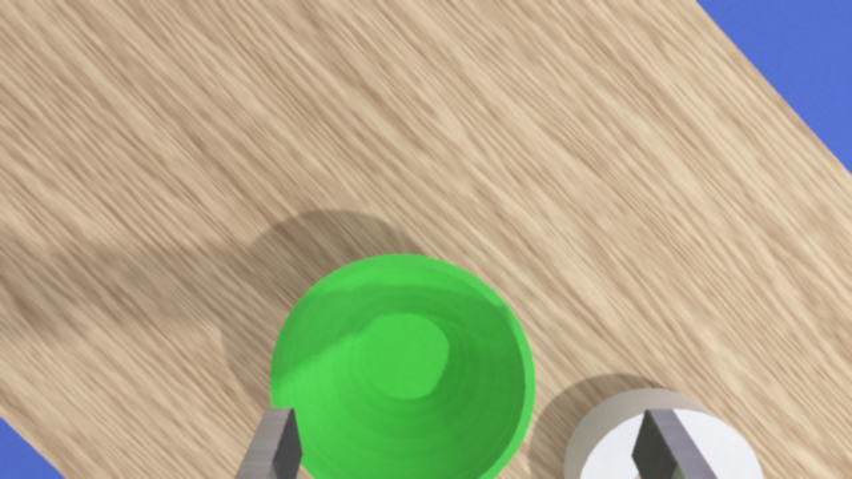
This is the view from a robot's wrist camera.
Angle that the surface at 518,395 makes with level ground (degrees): 52
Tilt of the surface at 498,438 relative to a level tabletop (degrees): 53
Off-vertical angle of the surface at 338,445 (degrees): 40
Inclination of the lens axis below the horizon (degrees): 85
